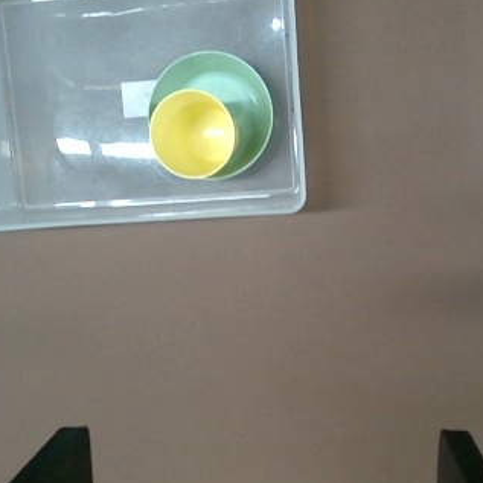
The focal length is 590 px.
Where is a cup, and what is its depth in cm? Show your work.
Position in the image: (191, 125)
Opposite edges: (172, 92), (213, 174)
Size in the image = sqrt((213 - 172)^2 + (174 - 92)^2) = 92 px
True size: about 8.0 cm
Distance = focal length * true size / size in the image = 590 * 8.0 / 92 = 51.3 cm
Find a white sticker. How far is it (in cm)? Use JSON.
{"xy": [136, 92], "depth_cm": 60.1}
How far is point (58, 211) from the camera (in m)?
0.622
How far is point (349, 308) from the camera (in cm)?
61.7
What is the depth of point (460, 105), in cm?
58.3
